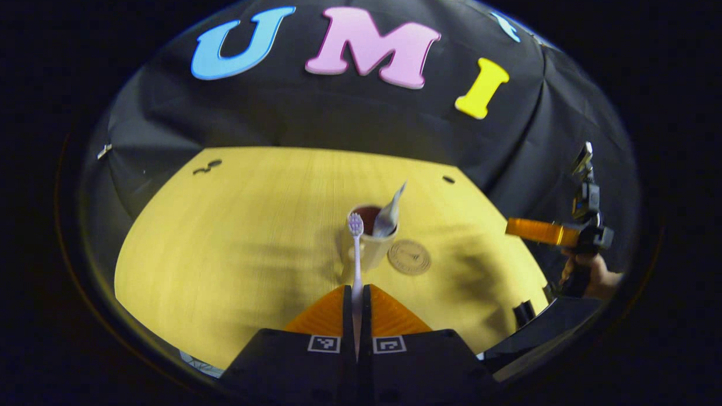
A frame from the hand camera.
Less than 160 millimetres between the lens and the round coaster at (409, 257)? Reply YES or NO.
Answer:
NO
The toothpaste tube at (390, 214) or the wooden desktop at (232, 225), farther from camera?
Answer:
That's the wooden desktop.
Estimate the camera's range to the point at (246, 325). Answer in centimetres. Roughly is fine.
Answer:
The point at (246, 325) sits about 17 centimetres away.
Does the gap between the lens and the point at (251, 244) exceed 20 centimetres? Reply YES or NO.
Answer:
YES
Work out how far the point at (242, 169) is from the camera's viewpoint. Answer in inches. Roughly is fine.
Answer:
18 inches, roughly.
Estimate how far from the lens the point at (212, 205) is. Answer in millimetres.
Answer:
Roughly 334 millimetres.
